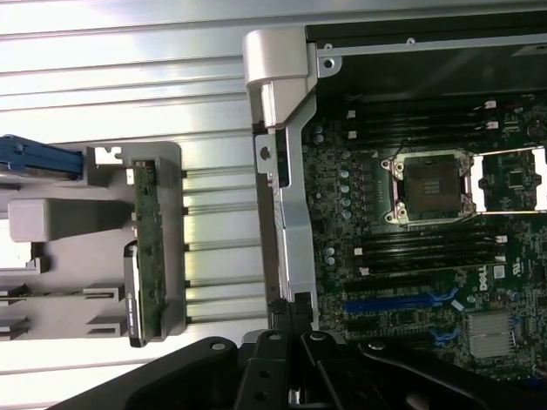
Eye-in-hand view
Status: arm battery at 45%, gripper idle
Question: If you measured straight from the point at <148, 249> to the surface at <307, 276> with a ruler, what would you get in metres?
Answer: 0.165m

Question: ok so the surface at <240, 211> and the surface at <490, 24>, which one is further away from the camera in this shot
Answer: The surface at <240, 211>

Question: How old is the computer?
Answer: I can't tell the computer's age from this photo.

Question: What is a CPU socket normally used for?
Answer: It holds a processor and connects it electrically to the motherboard.

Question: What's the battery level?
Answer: 45%

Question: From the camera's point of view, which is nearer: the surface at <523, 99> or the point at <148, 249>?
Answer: The point at <148, 249>

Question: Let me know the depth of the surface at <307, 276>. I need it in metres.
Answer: 0.204m

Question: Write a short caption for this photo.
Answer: A gripper reaches over an open computer chassis beside a grey tray of parts on a ridged metallic surface.

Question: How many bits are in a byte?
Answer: Eight bits

